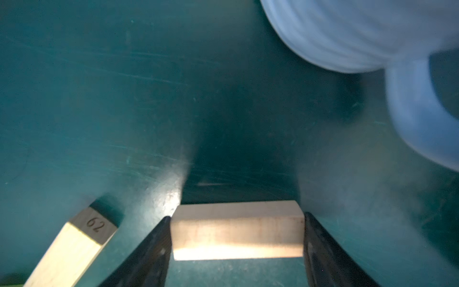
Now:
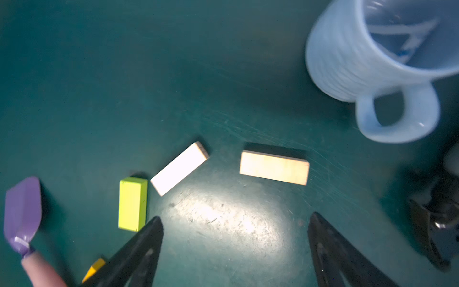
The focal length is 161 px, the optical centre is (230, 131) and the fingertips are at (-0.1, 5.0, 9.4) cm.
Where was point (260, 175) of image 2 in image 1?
[214, 256]
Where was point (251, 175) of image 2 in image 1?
[198, 259]
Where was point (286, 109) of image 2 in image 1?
[238, 113]
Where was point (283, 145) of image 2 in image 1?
[246, 181]
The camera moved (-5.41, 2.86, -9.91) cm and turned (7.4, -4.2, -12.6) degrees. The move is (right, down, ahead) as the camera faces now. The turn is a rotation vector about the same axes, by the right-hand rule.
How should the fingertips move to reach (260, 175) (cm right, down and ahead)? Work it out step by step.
Match in image 1: (214, 256)
Lens distortion: small
Without the rotation = (214, 256) rotated by (-7.4, 4.2, 12.6) degrees = (192, 285)
Shift in y = 285 - 175 = 110 px
Pixels from centre = 285 - 131 = 154 px
Depth = (focal length · move down - pixels from centre · move ahead) / shift = (161 · 2.86 - 154 · (-9.91)) / 110 = (460.46 - (-1526.14)) / 110 = 1986.6 / 110 = 18.1 cm
Right of the camera ≈ 3.4 cm
Down from the camera ≈ 4.6 cm
Offset = (right, down, depth) - fingertips = (3.4, 4.6, 18.1) - (-0.1, 5.0, 9.4) = (3.5, -0.4, 8.7) cm
Between the fingers? no
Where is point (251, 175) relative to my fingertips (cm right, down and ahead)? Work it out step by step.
Match in image 1: (198, 259)
Lens distortion: small
Without the rotation = (198, 259) rotated by (-7.4, 4.2, 12.6) degrees = (175, 283)
Shift in y = 283 - 175 = 108 px
Pixels from centre = 283 - 131 = 152 px
Depth = (focal length · move down - pixels from centre · move ahead) / shift = (161 · 2.86 - 152 · (-9.91)) / 108 = (460.46 - (-1506.32)) / 108 = 1966.78 / 108 = 18.2 cm
Right of the camera ≈ 2.4 cm
Down from the camera ≈ 4.6 cm
Offset = (right, down, depth) - fingertips = (2.4, 4.6, 18.2) - (-0.1, 5.0, 9.4) = (2.5, -0.4, 8.8) cm
Between the fingers? no
